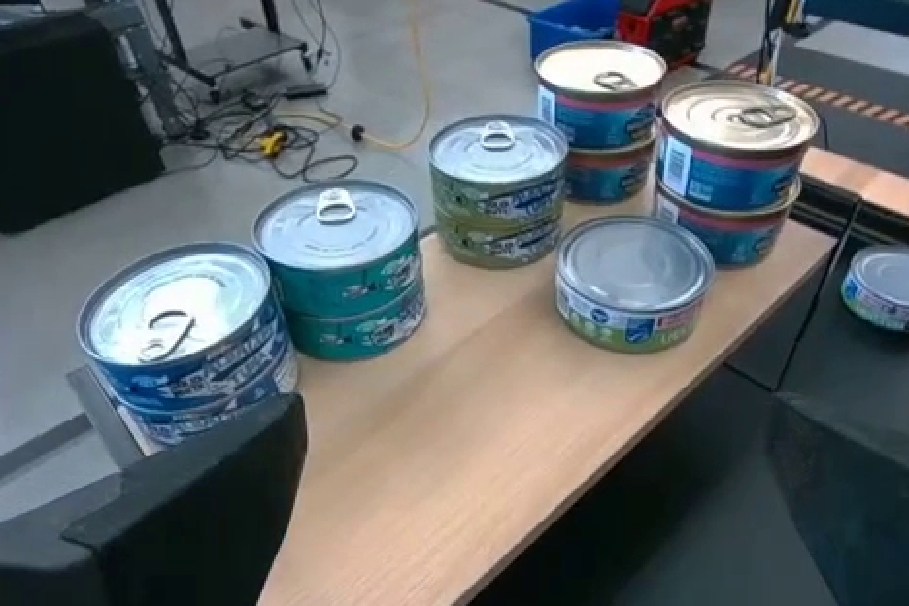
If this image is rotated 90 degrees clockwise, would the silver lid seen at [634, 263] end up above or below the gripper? below
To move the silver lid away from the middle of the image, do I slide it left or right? right
